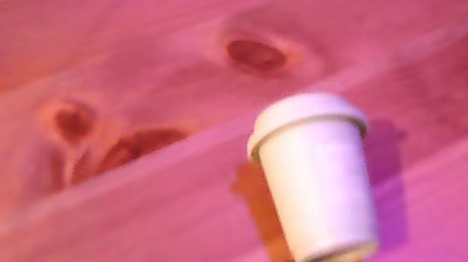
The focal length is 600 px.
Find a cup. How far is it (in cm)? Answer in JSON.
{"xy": [306, 140], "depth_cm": 15.8}
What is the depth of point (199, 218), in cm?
17.6
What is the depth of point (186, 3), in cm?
22.8
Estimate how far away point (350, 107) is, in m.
0.17
